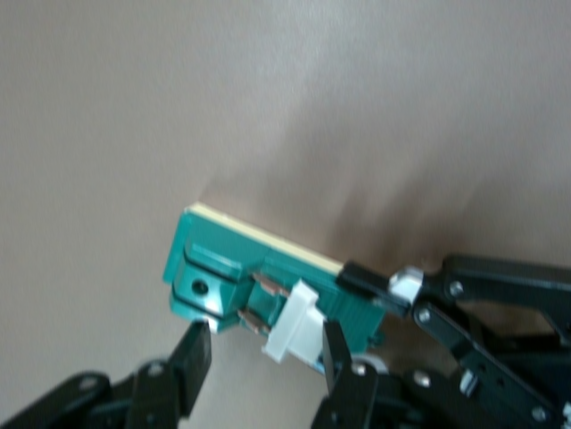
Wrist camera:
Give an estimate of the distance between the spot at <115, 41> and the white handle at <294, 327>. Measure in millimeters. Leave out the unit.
181
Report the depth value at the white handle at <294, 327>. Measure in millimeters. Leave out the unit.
165
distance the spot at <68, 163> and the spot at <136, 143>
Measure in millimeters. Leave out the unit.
49
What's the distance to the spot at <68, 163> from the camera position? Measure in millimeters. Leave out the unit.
212
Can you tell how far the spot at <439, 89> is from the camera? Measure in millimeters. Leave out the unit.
167
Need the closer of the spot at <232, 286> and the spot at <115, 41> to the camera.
spot at <232, 286>
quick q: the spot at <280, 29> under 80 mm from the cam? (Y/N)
N.
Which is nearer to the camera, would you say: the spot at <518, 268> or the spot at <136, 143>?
spot at <518, 268>
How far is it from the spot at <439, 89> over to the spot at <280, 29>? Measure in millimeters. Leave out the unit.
84
